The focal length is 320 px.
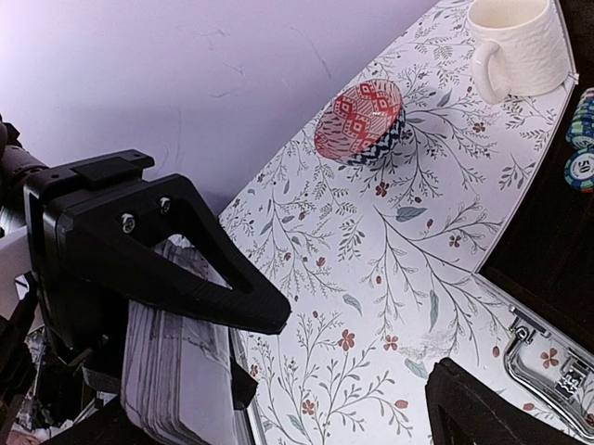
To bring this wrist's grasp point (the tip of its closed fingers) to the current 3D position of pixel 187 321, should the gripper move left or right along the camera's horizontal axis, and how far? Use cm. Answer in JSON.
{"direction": "left", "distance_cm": 3.7}

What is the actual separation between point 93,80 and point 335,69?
429 mm

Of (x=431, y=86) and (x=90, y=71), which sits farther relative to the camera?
(x=90, y=71)

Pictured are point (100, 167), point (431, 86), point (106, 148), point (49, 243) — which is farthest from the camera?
point (106, 148)

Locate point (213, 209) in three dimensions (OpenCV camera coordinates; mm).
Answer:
(-174, -24, 637)

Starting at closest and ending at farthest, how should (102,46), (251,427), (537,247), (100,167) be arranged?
(100,167) → (537,247) → (251,427) → (102,46)

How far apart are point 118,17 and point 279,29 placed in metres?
0.27

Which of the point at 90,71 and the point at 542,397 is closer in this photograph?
the point at 542,397

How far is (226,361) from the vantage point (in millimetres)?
98

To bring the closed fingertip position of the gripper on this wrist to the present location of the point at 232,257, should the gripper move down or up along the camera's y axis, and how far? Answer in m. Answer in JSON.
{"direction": "up", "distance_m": 0.038}

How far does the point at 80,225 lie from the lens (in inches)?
3.15

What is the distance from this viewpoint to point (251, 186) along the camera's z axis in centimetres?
53.9

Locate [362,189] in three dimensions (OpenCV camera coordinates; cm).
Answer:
(7.3, -3.6, 35.7)

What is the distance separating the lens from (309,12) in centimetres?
45.9

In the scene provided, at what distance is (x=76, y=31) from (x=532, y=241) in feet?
2.08

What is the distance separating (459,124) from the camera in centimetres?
29.9

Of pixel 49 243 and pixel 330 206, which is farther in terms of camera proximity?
pixel 330 206

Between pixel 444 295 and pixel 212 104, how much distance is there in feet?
1.54

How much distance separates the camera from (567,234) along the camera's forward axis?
16.8 cm

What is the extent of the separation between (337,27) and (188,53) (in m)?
0.26

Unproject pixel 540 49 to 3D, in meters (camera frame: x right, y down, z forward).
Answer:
(0.218, -0.155, 0.198)

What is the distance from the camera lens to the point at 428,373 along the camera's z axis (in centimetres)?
21.3

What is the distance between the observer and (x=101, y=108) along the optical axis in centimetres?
44.7

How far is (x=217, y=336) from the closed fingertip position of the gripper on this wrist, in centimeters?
3.2

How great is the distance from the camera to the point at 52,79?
0.38 m

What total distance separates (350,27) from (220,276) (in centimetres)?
53.7

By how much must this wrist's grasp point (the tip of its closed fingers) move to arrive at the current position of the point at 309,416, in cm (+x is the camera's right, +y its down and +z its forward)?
(0.9, 13.4, 16.8)
